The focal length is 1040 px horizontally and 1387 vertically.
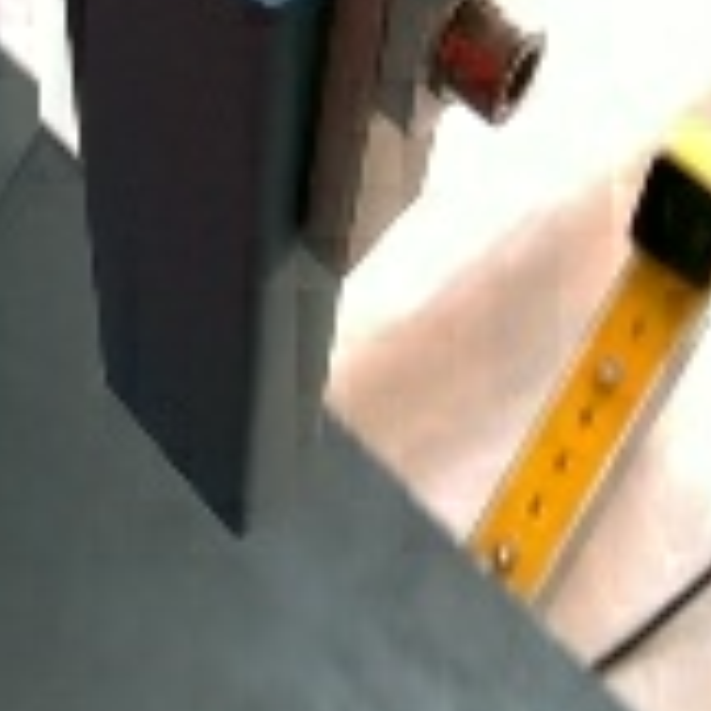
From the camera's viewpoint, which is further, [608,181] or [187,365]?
[608,181]

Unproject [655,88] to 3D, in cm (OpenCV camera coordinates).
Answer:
(15.6, -10.7, 57.6)

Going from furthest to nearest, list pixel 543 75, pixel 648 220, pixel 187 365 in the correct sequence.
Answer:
pixel 543 75, pixel 648 220, pixel 187 365

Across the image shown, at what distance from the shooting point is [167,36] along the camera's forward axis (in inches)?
4.73

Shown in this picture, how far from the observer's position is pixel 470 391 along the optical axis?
57.1cm

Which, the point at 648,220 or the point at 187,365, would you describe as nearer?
the point at 187,365

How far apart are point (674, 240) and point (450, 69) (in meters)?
0.403

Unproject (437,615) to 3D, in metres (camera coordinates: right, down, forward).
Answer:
(0.032, 0.079, 0.434)

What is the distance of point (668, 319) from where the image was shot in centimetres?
50.2

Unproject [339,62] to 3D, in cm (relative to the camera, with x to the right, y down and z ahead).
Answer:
(-0.2, -2.5, 11.6)

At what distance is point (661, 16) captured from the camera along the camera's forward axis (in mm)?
583

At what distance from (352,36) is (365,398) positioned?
18.49 inches

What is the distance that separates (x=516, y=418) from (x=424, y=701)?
0.593 ft

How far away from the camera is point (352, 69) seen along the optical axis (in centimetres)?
11.4

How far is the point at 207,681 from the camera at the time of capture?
15.38 inches

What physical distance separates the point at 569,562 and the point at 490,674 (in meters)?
0.120

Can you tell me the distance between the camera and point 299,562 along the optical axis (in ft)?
1.418

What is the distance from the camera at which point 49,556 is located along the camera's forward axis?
0.405 meters

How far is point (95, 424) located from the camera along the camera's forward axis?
448 mm

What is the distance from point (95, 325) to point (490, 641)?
207 mm

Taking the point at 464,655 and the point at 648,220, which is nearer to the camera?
the point at 464,655

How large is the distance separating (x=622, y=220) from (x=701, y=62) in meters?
0.075

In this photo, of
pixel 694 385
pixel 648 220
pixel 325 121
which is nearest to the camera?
pixel 325 121
